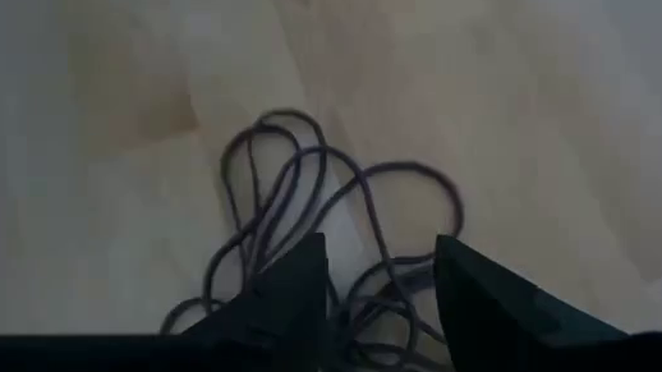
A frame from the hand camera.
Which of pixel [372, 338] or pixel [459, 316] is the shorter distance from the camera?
pixel [459, 316]

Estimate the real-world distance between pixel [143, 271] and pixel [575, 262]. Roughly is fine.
15 cm

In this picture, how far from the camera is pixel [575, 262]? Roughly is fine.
14 cm

